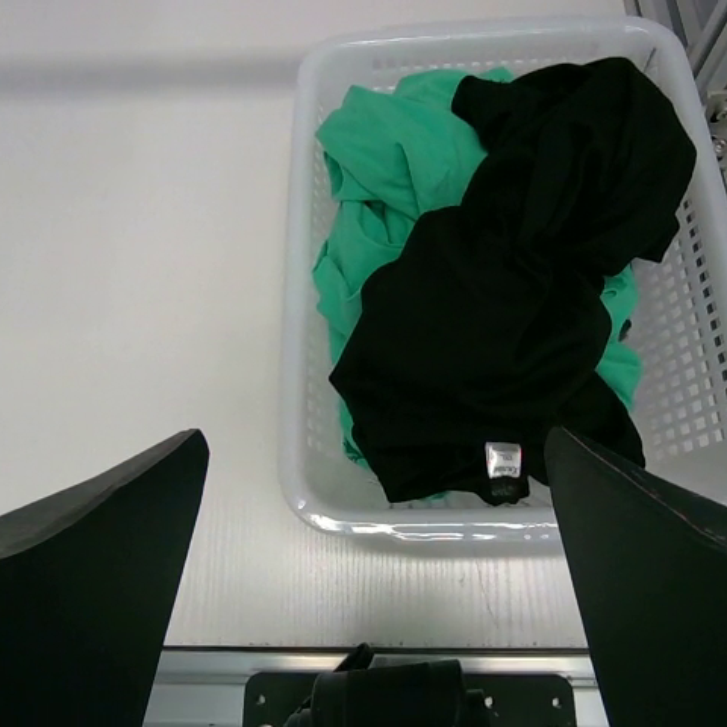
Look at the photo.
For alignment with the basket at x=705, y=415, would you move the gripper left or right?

right

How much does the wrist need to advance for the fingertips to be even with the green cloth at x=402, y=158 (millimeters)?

roughly 220 millimeters

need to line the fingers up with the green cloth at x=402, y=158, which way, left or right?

right

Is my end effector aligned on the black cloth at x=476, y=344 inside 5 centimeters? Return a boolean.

false

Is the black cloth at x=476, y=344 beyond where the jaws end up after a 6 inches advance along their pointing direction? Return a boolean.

false

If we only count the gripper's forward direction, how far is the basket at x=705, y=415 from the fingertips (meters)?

roughly 0.121 meters

